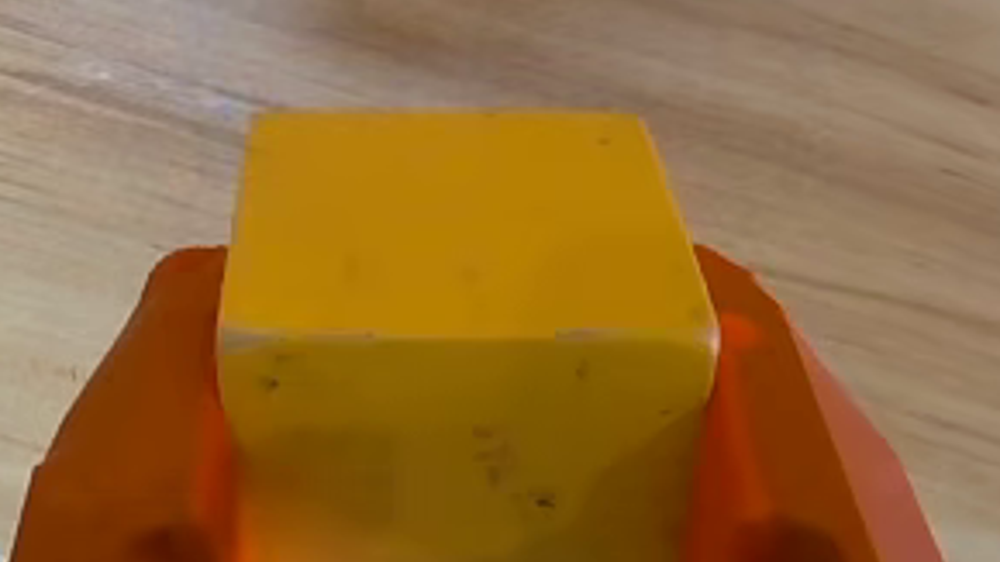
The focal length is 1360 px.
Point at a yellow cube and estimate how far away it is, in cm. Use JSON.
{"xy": [470, 336], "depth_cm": 11.0}
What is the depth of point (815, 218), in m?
0.213
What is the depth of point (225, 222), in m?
0.211
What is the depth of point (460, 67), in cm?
19.9
